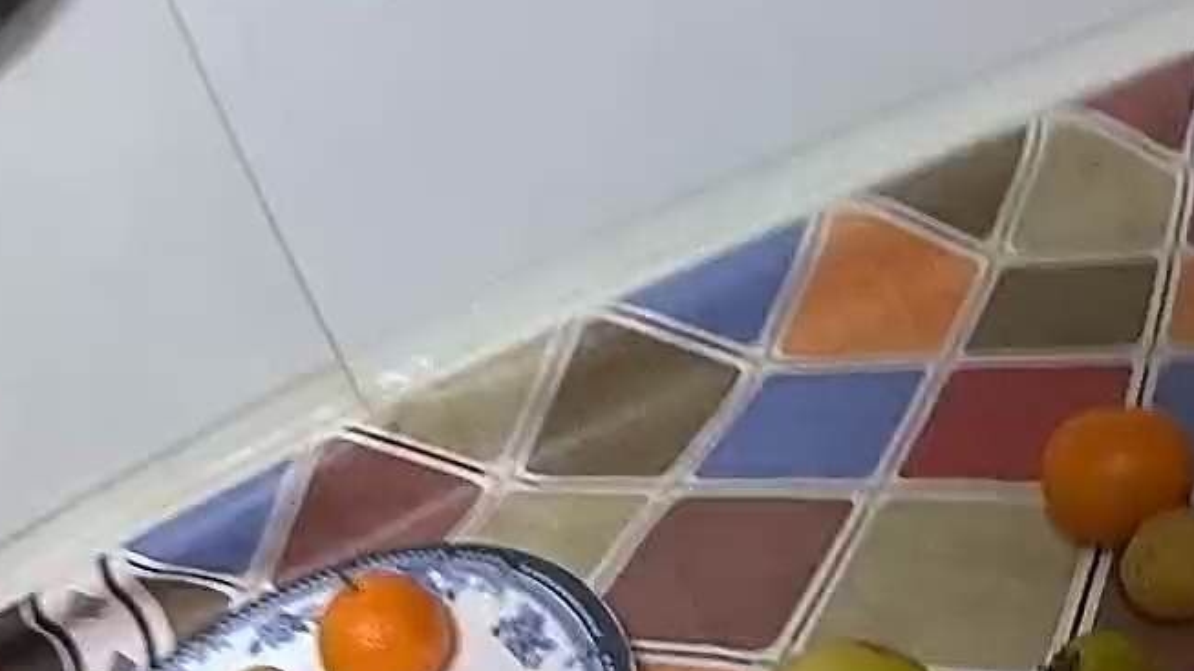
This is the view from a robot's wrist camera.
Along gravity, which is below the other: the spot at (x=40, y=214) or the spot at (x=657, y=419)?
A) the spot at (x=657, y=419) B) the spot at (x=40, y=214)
A

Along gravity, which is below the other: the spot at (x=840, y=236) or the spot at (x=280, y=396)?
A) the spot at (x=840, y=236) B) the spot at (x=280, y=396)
A

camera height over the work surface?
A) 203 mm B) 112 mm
A

